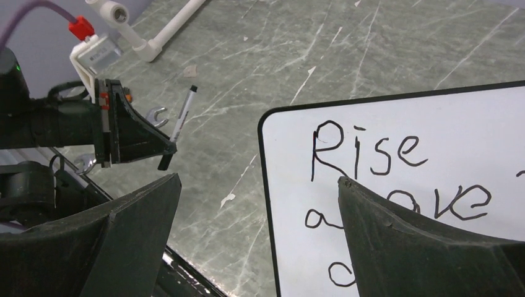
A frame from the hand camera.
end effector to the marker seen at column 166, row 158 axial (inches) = 6.9
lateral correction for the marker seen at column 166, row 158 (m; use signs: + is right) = -0.152
